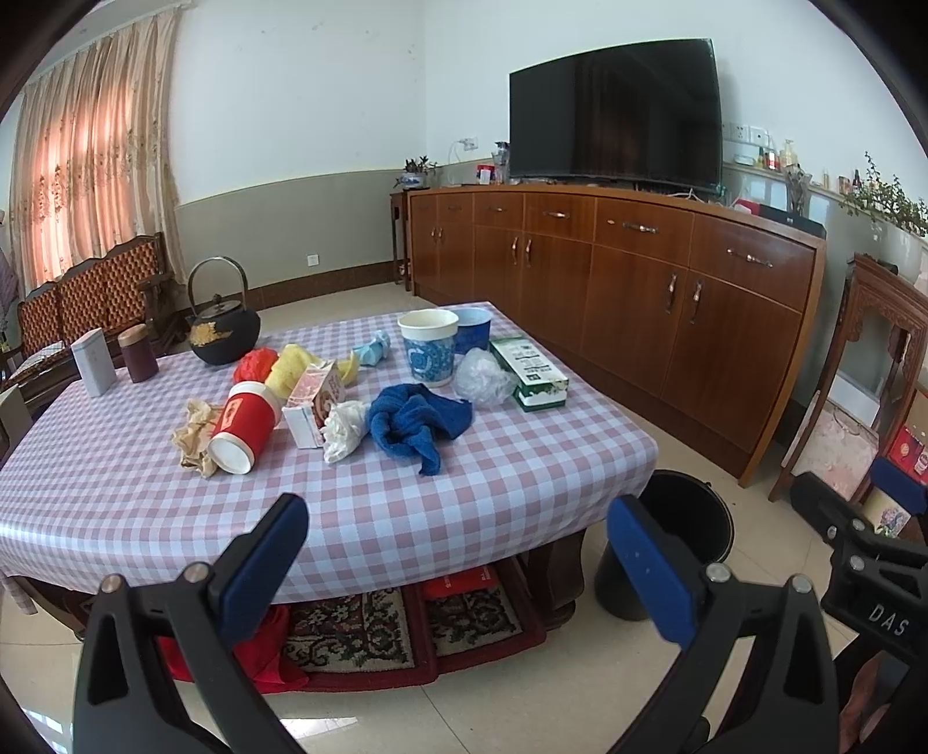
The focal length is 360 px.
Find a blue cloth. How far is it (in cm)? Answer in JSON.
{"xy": [407, 417], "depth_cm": 33.1}
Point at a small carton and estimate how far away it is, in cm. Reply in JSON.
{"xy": [320, 388], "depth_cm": 36.3}
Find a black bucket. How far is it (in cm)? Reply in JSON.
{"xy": [684, 506], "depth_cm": 58.4}
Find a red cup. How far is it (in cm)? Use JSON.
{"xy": [249, 417], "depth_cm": 31.6}
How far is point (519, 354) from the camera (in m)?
0.44
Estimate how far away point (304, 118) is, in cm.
188.2
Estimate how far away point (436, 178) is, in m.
2.44
